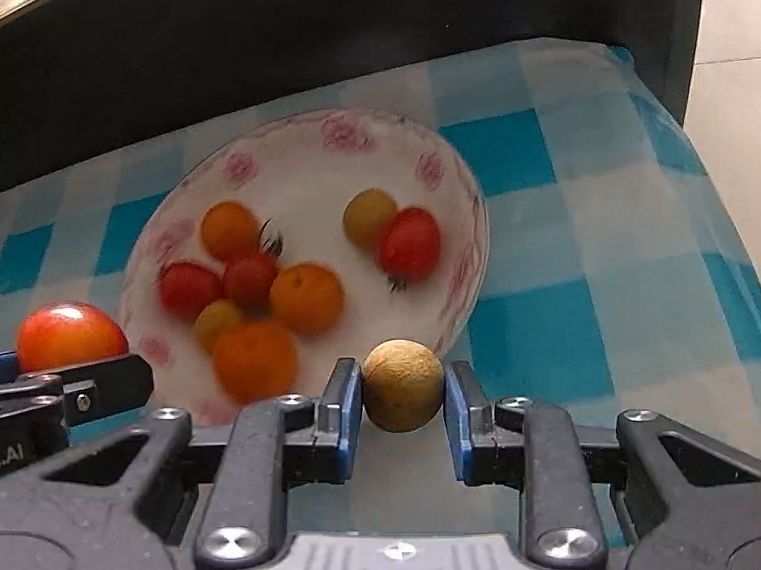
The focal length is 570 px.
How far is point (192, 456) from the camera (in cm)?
8.6
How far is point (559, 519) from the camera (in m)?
0.06
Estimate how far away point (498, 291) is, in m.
0.26
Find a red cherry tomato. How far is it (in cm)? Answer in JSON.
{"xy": [189, 285], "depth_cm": 26.1}
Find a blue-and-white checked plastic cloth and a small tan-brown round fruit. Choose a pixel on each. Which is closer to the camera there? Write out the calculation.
Blue-and-white checked plastic cloth: at (624, 292), depth ≈ 24.1 cm
Small tan-brown round fruit: at (402, 375), depth ≈ 13.2 cm
Comparison: 13.2 < 24.1
Answer: small tan-brown round fruit
